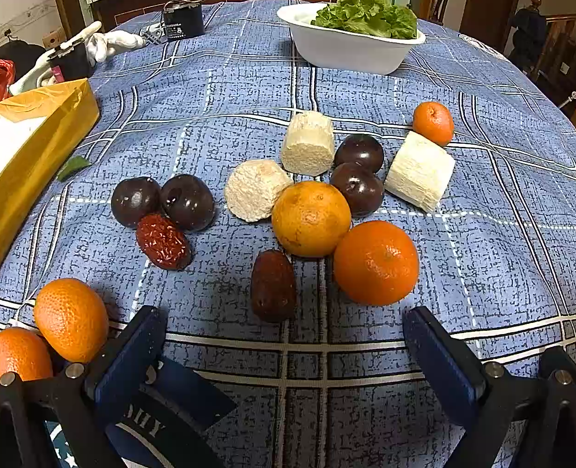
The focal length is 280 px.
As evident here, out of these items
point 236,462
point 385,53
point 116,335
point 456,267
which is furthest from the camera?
point 385,53

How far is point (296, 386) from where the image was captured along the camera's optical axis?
97 millimetres

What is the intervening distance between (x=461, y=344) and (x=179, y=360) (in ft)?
0.34

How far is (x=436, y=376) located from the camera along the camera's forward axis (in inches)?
3.02

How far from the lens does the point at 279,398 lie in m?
0.09

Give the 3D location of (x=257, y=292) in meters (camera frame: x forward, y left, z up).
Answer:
(0.104, 0.011, -0.022)

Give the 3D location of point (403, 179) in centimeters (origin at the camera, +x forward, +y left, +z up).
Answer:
(13.2, -5.8, 2.7)

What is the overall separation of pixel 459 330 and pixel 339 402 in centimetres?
6.2

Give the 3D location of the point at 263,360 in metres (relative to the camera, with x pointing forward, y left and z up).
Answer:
(0.103, 0.010, -0.049)

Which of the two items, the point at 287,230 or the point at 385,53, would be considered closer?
the point at 287,230

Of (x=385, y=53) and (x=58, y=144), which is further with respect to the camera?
(x=385, y=53)

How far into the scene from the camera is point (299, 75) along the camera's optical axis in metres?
0.21

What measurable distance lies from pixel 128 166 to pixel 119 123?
7.9 cm

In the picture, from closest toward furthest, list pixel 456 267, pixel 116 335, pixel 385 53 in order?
pixel 116 335
pixel 456 267
pixel 385 53

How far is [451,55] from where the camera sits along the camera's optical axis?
30.7 centimetres

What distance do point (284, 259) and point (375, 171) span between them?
0.07 meters

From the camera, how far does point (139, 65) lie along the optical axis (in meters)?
0.27

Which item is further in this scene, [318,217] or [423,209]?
[423,209]

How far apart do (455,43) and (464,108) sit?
0.882 feet

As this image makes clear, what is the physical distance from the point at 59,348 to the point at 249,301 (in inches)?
3.29

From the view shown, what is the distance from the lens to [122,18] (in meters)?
0.83

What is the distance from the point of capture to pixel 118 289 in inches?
4.50

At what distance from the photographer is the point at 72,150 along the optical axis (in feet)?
0.58
